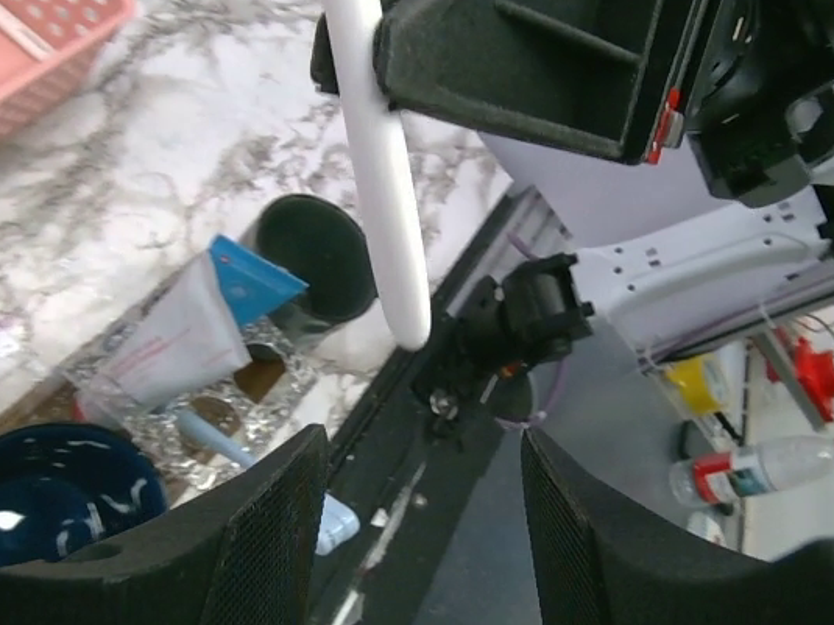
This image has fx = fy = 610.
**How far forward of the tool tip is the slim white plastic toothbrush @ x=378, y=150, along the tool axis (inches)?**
1.1 in in the pointing direction.

